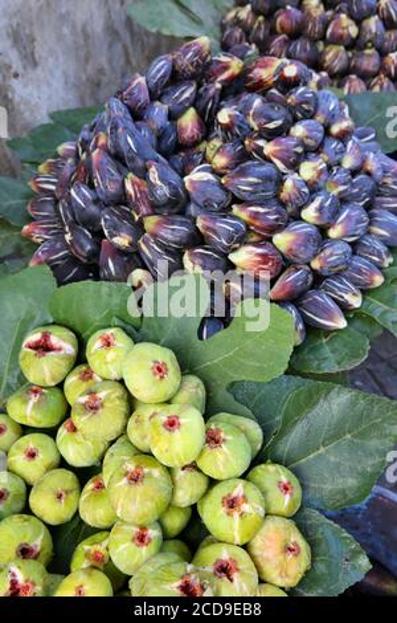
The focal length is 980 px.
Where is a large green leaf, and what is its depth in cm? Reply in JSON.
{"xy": [224, 345], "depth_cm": 76.1}
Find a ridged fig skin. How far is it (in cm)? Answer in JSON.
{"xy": [258, 259], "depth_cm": 84.1}
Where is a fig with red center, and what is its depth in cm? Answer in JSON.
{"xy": [171, 581], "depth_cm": 62.2}
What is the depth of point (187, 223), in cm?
84.4
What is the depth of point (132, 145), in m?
0.85
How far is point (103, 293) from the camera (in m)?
0.78
